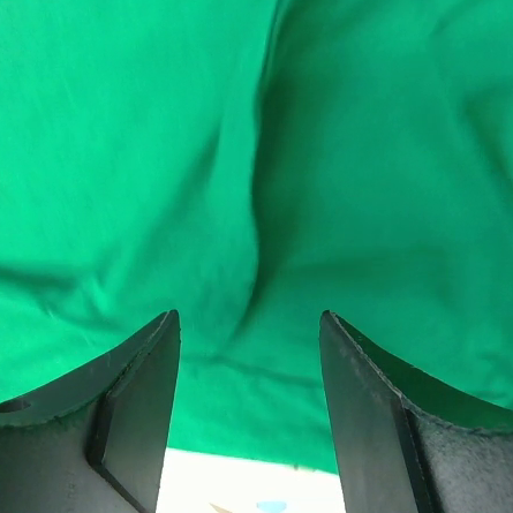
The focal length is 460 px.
How far do I need to slide sideways to line up with the green cloth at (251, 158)?
=> 0.1 cm right.
Given the gripper's current pointing direction, how far ahead of the fingertips is the green cloth?
=> 5.5 cm.
